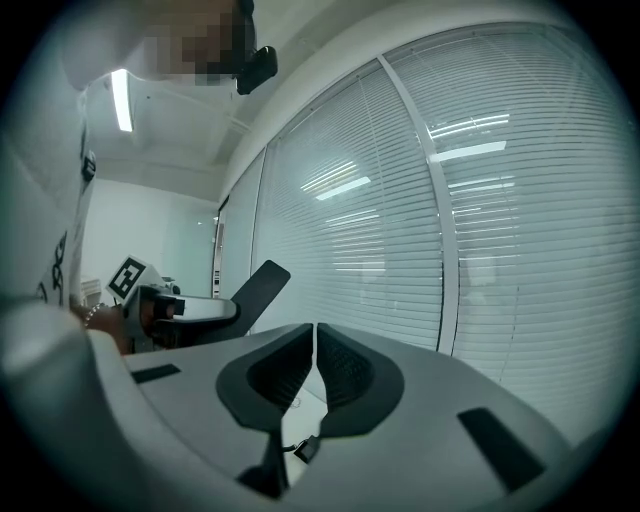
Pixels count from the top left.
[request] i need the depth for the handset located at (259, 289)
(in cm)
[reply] 19.3
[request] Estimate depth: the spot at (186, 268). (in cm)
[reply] 207.8
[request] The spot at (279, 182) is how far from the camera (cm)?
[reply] 89.1
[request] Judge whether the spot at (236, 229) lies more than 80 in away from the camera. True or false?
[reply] false
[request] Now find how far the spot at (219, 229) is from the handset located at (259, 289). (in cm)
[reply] 291.3
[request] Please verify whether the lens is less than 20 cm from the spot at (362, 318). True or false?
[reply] false
